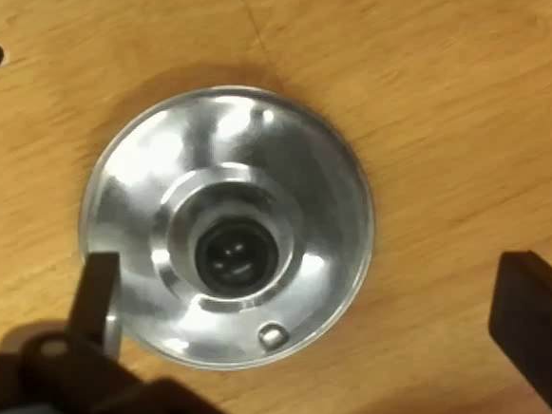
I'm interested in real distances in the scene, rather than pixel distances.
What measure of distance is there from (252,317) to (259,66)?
0.08m

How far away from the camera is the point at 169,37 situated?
8.19 inches

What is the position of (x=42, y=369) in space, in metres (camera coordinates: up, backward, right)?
(-0.025, -0.105, -0.036)

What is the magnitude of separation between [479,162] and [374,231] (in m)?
0.04

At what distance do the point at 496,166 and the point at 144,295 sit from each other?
0.12m

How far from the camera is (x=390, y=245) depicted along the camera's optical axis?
0.24 metres

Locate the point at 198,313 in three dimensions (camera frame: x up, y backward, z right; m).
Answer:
(-0.033, -0.215, -0.024)

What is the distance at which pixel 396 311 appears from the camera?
0.24 m

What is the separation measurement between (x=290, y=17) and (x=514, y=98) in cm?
7.6

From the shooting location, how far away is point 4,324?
0.22 m

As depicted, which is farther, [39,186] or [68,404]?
[39,186]

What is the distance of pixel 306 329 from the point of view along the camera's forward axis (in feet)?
0.75

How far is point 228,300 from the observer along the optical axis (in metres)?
0.21

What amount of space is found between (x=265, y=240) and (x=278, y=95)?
4.4 cm

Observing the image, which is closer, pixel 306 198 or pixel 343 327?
pixel 306 198

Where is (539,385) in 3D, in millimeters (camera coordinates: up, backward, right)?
(-37, -151, 53)

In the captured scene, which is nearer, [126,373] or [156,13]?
[126,373]

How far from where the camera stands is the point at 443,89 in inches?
8.90

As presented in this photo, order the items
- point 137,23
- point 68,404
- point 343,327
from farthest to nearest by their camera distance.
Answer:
point 343,327 > point 137,23 > point 68,404

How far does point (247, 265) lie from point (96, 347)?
0.09 meters

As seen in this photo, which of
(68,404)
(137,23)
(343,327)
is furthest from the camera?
(343,327)

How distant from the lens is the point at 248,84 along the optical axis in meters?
0.21

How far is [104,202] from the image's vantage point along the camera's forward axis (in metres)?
0.21
